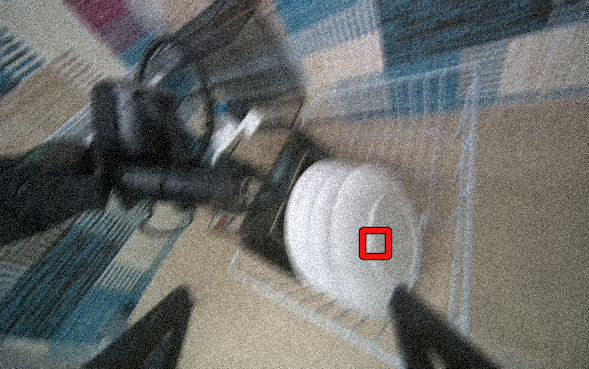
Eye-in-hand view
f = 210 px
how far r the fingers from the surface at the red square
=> 8 inches
